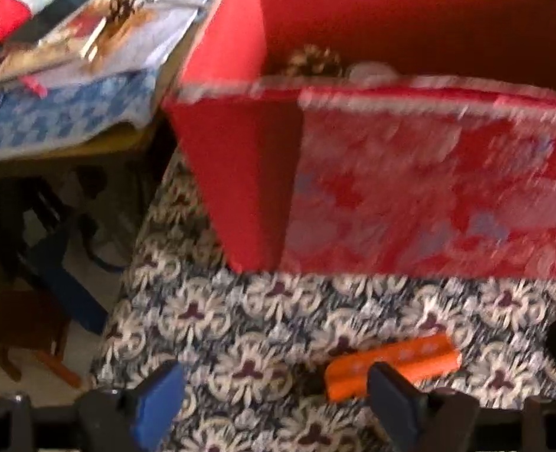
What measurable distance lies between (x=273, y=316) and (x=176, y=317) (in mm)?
57

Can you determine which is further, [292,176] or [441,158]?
[292,176]

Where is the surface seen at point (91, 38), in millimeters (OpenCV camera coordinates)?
(-218, -226, 454)

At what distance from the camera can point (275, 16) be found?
1.013 ft

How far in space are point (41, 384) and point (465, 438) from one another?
1.173 meters

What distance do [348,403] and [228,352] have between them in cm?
7.0

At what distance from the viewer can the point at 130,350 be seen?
0.776 ft

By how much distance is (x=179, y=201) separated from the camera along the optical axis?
0.299m

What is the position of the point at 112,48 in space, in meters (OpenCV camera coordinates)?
(-0.194, -0.212, 0.463)

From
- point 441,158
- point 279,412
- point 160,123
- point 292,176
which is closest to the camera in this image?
point 441,158

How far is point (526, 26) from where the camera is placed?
0.905 ft

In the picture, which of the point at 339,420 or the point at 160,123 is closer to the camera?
the point at 339,420

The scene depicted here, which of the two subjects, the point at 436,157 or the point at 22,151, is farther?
the point at 22,151

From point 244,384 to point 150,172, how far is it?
0.795 ft

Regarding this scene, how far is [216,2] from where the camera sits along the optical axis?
0.204m

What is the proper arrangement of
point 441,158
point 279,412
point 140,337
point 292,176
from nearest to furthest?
point 441,158
point 292,176
point 279,412
point 140,337

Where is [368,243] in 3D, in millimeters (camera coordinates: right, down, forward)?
(45, 8, 216)

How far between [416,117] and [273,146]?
5.6cm

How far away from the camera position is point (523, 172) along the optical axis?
16.0cm

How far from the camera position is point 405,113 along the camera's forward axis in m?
0.145

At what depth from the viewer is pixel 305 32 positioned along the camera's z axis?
31.7 centimetres

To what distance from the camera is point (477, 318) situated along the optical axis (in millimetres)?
223

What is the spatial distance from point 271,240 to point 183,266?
0.232 ft
